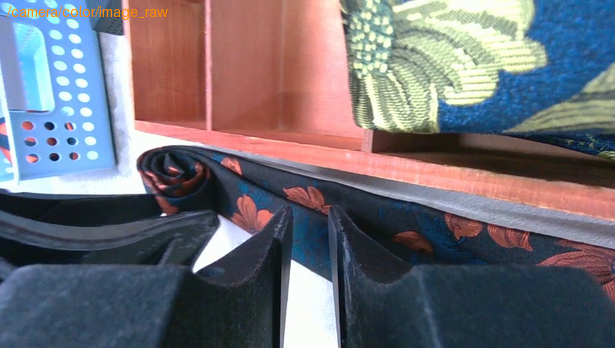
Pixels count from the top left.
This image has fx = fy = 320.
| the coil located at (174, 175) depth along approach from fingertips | 5 centimetres |
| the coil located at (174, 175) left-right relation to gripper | left |
